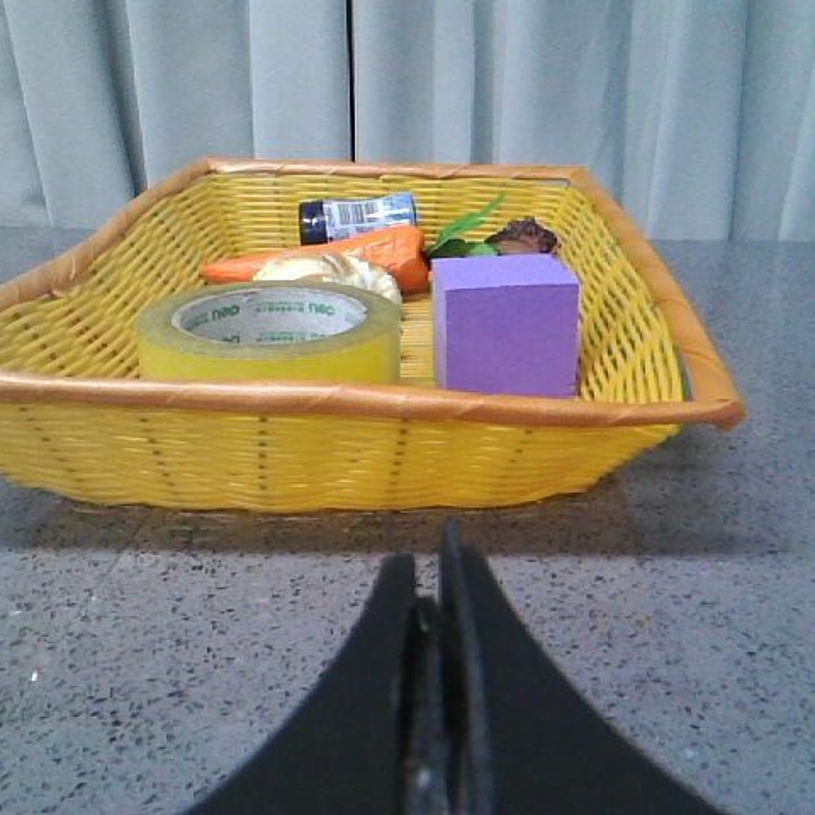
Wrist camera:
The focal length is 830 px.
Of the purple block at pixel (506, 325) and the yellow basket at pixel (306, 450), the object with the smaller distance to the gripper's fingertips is the yellow basket.
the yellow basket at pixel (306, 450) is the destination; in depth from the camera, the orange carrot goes closer
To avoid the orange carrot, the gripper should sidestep right.
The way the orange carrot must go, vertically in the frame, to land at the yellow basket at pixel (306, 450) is down.
